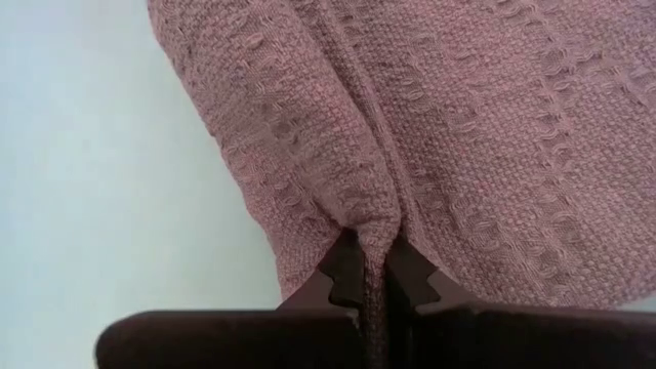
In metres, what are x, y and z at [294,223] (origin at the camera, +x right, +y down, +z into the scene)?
(-0.011, 0.012, 0.109)

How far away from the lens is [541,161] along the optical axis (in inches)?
4.58

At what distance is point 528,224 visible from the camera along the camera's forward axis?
11.2 cm

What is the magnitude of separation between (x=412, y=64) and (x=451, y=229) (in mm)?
61

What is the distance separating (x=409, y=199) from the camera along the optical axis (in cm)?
11.2

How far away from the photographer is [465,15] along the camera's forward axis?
0.126 m

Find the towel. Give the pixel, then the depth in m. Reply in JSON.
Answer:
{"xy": [366, 221], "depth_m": 0.097}

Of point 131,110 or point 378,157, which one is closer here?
point 378,157

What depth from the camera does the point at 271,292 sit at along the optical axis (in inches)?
5.12

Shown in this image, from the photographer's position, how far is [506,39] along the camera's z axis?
12.3cm

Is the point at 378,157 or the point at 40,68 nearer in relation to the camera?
the point at 378,157

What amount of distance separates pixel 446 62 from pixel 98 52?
6.35 inches

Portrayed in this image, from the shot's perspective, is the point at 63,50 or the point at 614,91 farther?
the point at 63,50

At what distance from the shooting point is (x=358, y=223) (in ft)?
0.319

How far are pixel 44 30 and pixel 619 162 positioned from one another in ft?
0.862

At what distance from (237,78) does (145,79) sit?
0.251ft

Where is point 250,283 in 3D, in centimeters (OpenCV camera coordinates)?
(-3.1, 3.9, 13.2)

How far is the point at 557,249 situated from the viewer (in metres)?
0.110
